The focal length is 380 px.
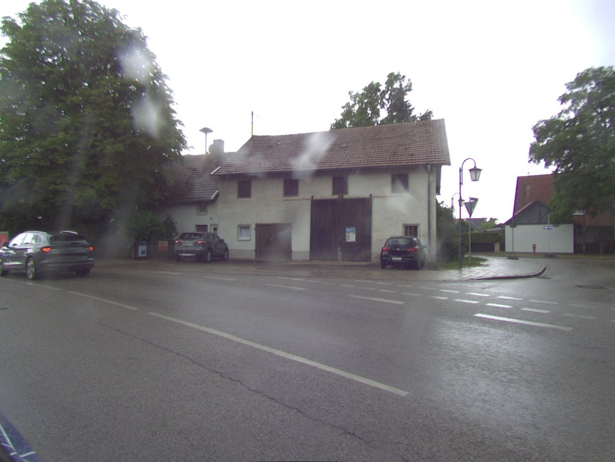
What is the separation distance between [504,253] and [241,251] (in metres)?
28.4

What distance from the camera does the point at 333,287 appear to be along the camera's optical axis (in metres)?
10.6

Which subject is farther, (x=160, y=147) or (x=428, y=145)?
(x=428, y=145)

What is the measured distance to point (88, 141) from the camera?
19.2m

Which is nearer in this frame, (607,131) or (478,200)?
(478,200)

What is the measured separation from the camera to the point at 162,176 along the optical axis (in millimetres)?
22761

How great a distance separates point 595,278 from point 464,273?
4278 millimetres

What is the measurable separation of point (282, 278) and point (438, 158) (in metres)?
12.0

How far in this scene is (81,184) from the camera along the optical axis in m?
21.6

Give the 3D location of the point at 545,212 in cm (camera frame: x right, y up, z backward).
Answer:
(2293, 174, -3742)

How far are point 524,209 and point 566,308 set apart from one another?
141 feet

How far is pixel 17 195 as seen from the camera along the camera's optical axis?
1991 cm

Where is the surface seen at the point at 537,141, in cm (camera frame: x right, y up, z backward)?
(1946, 737, -3289)

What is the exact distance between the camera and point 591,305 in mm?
7751

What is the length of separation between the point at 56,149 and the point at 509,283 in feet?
74.5

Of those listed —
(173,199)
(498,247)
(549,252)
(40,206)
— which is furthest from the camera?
(498,247)

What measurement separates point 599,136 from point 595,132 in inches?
17.1

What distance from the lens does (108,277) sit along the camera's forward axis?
45.3 feet

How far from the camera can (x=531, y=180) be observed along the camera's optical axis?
155 feet

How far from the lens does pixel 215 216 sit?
972 inches

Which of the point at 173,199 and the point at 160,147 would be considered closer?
the point at 160,147

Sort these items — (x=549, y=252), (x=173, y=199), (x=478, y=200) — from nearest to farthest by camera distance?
(x=478, y=200) → (x=173, y=199) → (x=549, y=252)

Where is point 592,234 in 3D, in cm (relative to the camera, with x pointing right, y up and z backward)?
(2973, -35, -4063)
